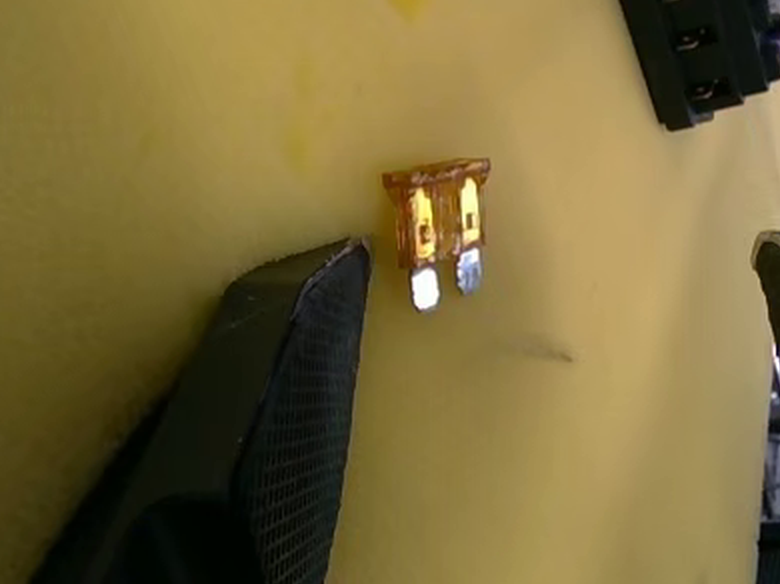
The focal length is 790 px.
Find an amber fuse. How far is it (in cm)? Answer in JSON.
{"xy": [441, 221], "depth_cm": 10.2}
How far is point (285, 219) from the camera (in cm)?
8.3
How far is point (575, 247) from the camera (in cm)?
14.3
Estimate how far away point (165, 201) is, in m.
0.071
